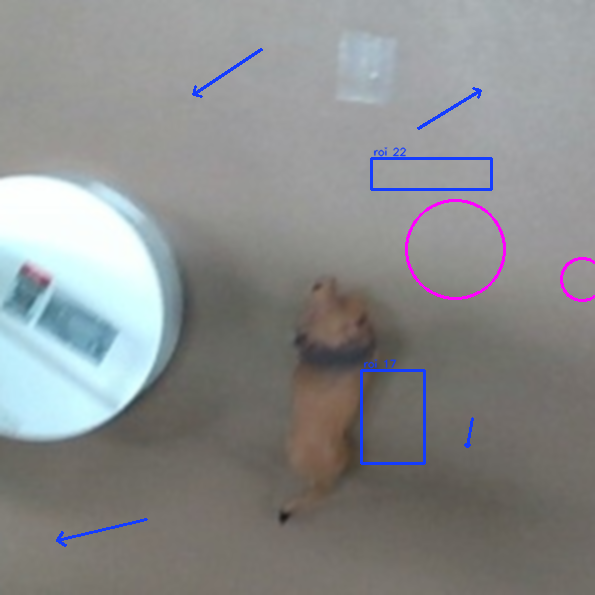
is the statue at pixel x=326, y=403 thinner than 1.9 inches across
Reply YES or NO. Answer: YES
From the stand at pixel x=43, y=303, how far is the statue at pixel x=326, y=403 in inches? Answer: 5.5 inches
